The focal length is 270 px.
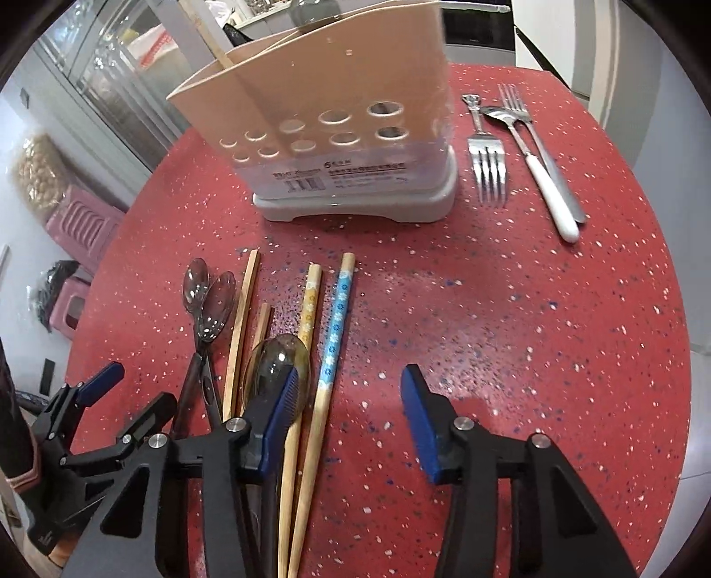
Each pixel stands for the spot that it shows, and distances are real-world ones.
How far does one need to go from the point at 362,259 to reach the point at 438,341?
0.211 ft

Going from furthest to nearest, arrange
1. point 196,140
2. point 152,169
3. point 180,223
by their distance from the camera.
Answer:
point 152,169
point 196,140
point 180,223

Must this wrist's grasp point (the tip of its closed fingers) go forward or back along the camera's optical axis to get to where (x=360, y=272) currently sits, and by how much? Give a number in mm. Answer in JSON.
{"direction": "forward", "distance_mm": 24}

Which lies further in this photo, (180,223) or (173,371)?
(180,223)

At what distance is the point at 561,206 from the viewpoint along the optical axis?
12.0 cm

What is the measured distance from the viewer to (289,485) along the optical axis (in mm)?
110

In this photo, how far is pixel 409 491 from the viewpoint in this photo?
9.9 centimetres

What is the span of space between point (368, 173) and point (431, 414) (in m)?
0.12

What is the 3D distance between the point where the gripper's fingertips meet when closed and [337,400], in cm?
1.2

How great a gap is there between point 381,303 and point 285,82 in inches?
4.56

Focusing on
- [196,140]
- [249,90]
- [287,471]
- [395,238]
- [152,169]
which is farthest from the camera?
[152,169]

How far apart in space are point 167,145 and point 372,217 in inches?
33.29

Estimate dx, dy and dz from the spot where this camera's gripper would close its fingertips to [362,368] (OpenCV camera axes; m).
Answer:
(0.006, -0.005, 0.001)

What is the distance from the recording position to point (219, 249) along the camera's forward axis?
204mm

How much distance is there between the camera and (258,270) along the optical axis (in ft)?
0.59

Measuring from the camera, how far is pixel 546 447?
6.0 centimetres

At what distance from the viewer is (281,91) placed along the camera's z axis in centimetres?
8.7

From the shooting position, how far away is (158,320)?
19.7 centimetres

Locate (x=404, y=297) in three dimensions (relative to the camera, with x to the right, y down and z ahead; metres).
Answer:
(0.029, -0.004, 0.139)

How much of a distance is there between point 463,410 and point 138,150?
3.905 feet

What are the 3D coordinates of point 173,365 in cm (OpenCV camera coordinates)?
(-13.1, 4.6, 17.1)

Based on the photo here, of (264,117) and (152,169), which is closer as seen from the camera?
(264,117)

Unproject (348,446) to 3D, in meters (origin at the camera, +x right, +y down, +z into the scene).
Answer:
(0.000, 0.067, 0.117)

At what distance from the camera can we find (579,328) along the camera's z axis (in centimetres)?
10.2

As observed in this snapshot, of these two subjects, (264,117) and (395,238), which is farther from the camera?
(395,238)

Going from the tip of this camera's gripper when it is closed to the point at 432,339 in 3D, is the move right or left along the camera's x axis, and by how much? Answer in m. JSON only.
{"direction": "right", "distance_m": 0.039}

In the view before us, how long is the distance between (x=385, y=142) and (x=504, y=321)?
0.10m
